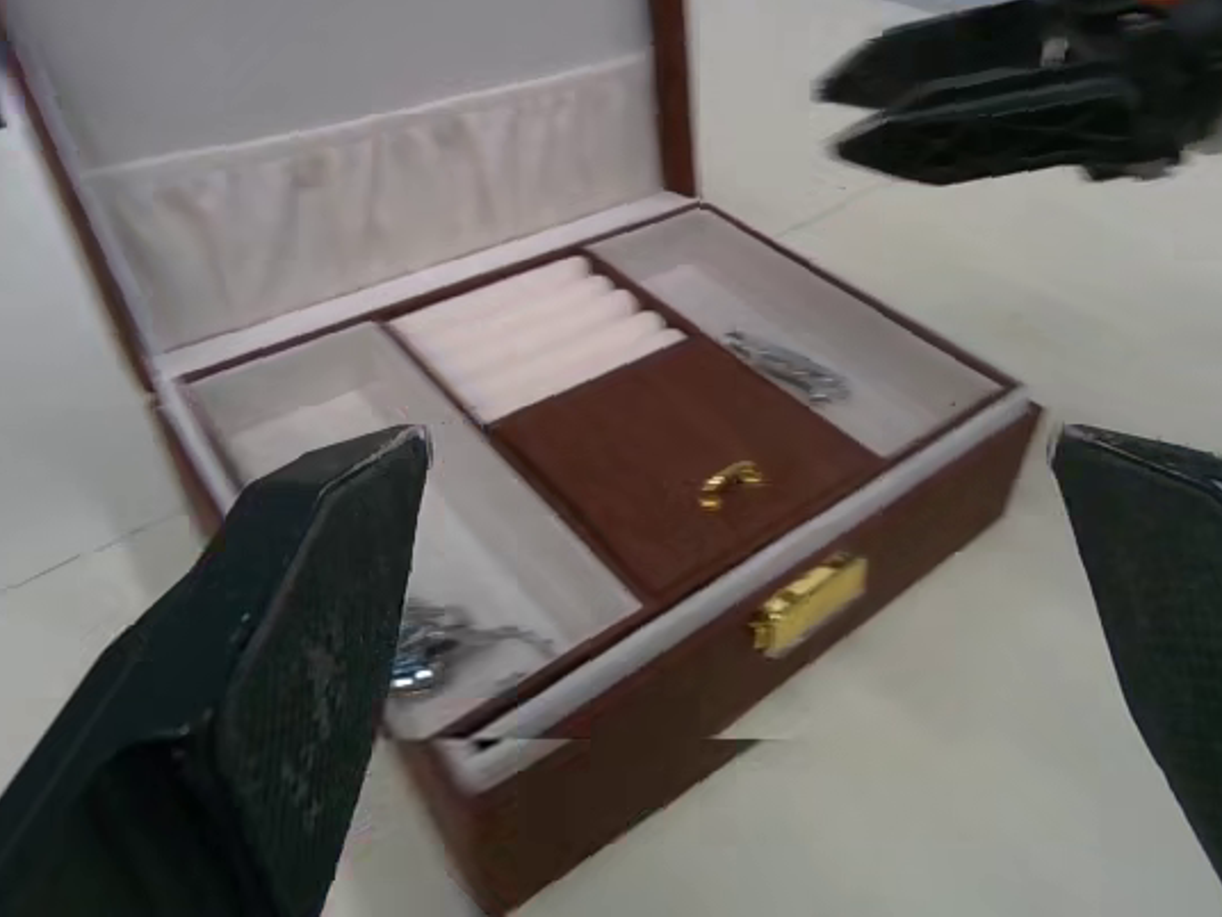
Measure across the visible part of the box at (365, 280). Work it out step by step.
Real size ≈ 23.3 cm
Edge pixels: (156, 412), (687, 78)
Size in pixels = √((687 - 156)² + (412 - 78)²) = 627 px
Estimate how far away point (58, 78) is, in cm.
24.9
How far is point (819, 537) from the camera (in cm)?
23.2
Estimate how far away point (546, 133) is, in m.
0.349
